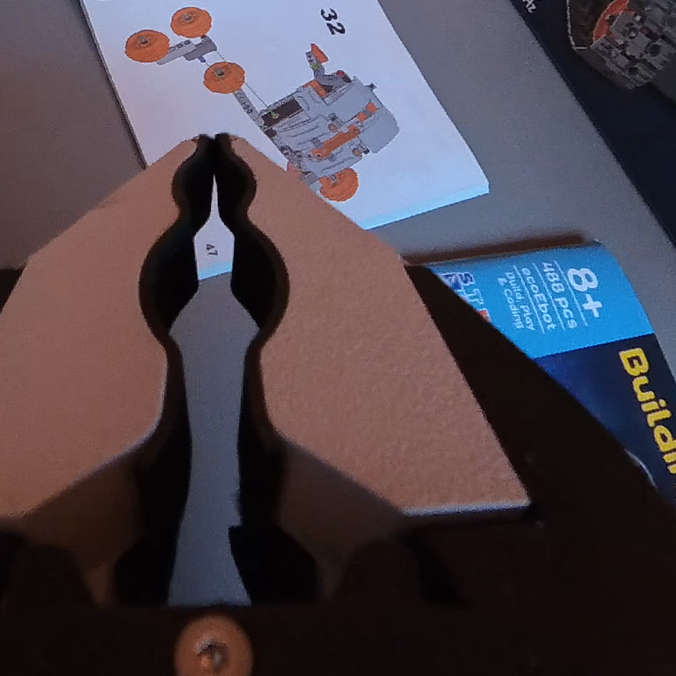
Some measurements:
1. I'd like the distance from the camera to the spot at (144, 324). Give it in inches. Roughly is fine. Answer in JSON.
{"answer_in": 3}
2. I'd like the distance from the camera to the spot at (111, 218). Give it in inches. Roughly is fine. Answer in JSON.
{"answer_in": 4}
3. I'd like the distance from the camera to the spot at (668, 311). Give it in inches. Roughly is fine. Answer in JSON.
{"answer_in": 11}
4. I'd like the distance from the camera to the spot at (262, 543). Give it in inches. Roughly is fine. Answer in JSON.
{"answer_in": 7}
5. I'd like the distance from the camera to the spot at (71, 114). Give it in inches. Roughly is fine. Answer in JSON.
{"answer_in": 7}
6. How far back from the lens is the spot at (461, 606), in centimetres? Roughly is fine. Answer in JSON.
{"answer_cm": 7}
